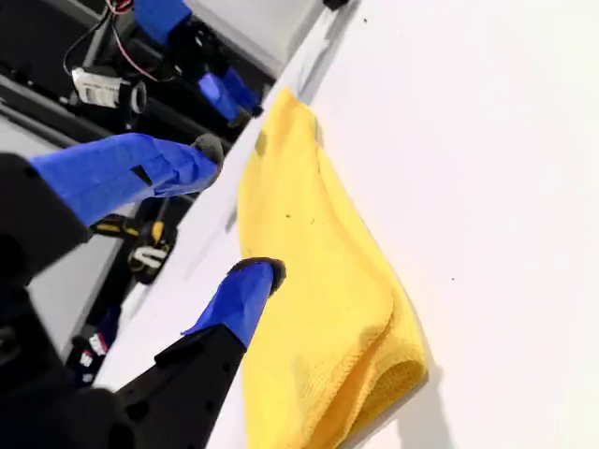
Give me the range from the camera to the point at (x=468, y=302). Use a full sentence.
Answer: The estimated depth of the point at (x=468, y=302) from the camera is 17.5 cm.
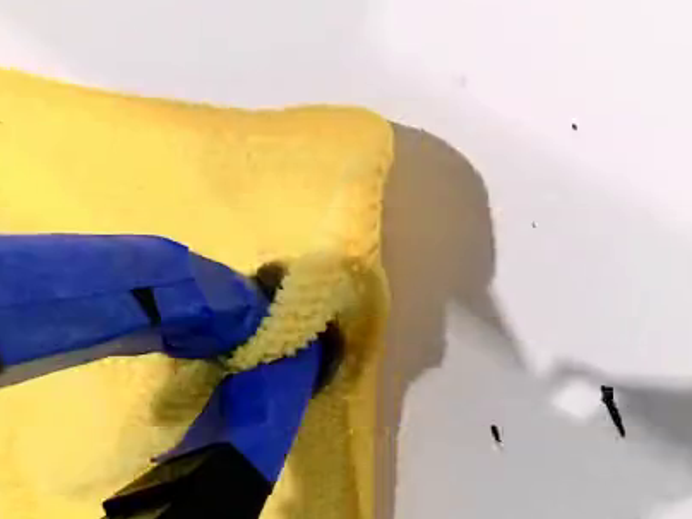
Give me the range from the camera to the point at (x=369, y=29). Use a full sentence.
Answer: The estimated depth of the point at (x=369, y=29) from the camera is 12.8 cm.
